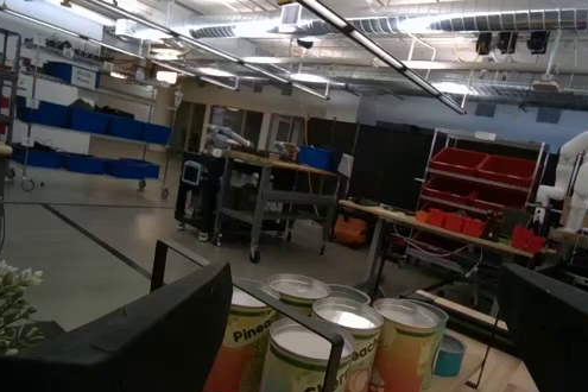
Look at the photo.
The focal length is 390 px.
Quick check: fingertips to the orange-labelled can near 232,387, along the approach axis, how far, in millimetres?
about 171 millimetres
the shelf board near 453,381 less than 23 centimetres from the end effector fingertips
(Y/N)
N
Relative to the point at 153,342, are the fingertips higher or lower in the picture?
higher
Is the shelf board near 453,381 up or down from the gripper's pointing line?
down
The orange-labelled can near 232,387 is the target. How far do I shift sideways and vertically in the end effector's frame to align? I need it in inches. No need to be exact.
left by 4 inches, down by 8 inches
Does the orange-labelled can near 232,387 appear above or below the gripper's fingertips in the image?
below
